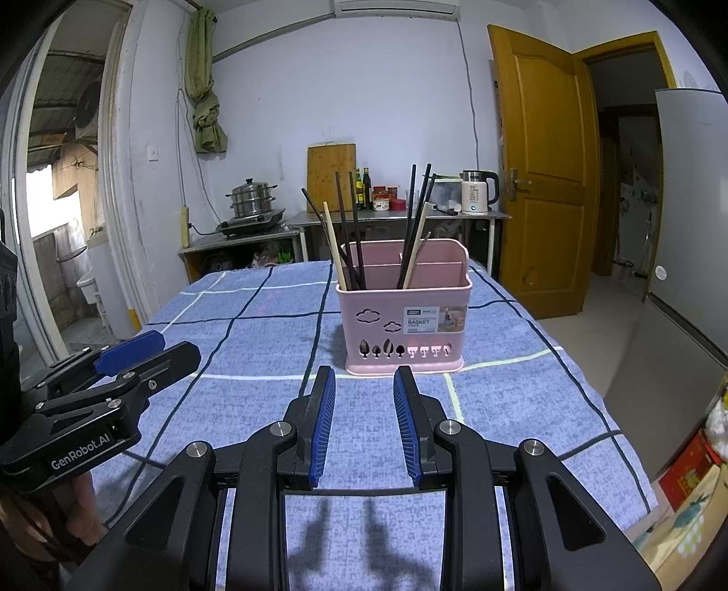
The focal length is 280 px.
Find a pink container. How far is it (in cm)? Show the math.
Location: (415, 327)
Edge pixels: (340, 309), (467, 304)
Span in pixels = √((467 - 340)² + (309 - 304)²) = 127 px
Real span ≈ 13.6 cm
Depth = focal length × real span / span in pixels = 280 × 13.6 / 127 = 30.0 cm
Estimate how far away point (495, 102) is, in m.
1.361
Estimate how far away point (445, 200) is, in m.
1.491
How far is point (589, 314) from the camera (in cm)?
165.6
